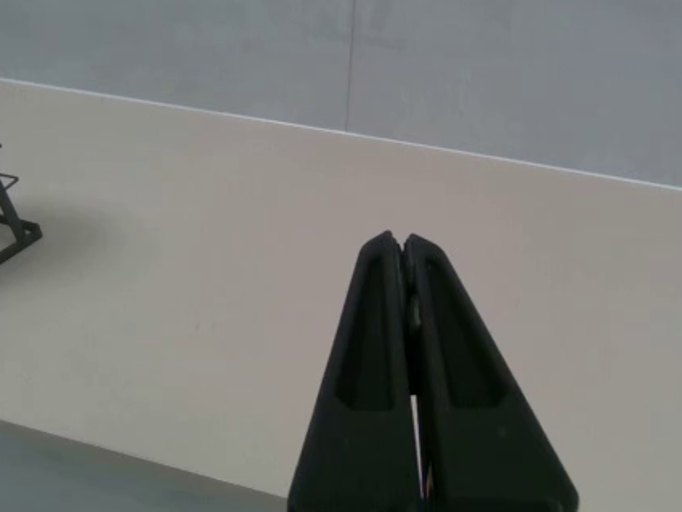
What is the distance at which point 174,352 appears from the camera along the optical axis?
411mm

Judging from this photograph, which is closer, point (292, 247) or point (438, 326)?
point (438, 326)

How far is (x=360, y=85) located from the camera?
0.708 meters

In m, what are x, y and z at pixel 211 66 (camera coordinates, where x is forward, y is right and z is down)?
(0.759, -0.186, -0.271)

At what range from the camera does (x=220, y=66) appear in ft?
2.470

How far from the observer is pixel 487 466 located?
6.5cm

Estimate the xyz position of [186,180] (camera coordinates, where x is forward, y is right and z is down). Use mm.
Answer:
(601, -174, -85)

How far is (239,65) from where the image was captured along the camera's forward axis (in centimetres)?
74.2

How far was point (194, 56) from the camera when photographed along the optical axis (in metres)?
0.758

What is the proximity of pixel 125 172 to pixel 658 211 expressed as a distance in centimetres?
62.5

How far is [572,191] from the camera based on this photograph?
618 mm

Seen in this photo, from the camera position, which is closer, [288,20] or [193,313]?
[193,313]

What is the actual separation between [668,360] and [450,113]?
0.411m

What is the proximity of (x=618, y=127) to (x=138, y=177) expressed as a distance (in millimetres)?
587

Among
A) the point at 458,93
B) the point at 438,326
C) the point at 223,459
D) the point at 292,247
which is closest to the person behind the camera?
the point at 438,326

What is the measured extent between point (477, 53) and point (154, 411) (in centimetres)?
54.1

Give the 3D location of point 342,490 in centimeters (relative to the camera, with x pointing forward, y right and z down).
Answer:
(6.2, 0.0, 2.8)

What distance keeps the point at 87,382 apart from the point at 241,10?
1.711 ft

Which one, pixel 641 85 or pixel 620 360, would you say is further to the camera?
pixel 641 85

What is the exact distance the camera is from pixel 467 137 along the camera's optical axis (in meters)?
0.702

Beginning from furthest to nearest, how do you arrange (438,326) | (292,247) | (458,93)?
1. (458,93)
2. (292,247)
3. (438,326)

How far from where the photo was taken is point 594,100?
0.632m

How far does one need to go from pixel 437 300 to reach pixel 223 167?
0.563 m
